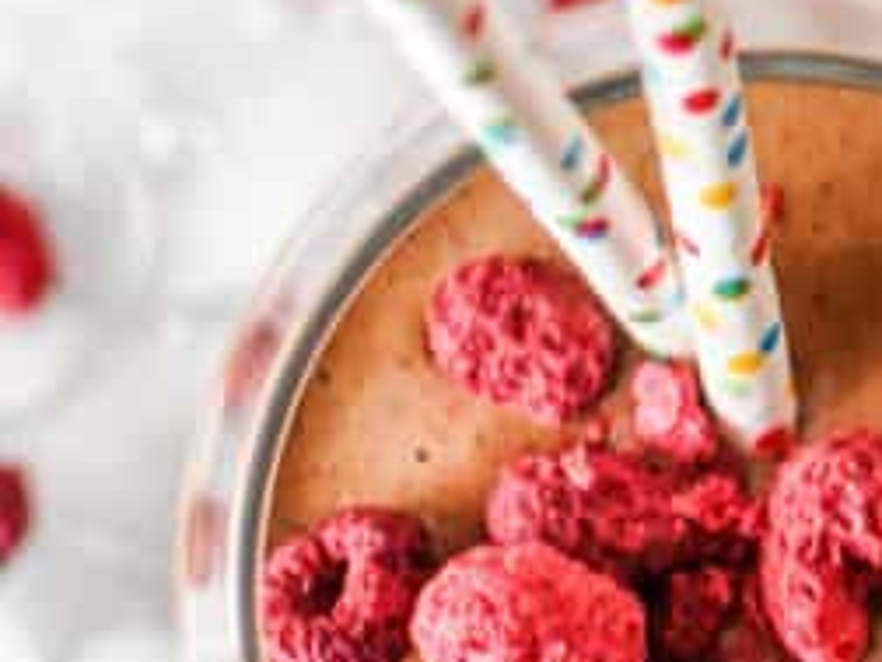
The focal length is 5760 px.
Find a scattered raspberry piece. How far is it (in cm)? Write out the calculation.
Position in the image: (614, 506)
Endpoints: (488, 499), (747, 516)
Size in pixels = √((747 − 488)² + (516 − 499)²) = 260 px
Real size ≈ 1.9 cm
Distance from the camera = focal length × real size / size in pixels = 5760 × 1.9 / 260 = 42.1 cm
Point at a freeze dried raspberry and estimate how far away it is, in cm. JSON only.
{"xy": [848, 541], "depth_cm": 42.2}
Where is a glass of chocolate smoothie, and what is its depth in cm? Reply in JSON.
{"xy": [827, 635], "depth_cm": 42.3}
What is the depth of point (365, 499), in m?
0.435
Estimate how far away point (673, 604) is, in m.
0.427
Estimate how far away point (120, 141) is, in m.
0.504
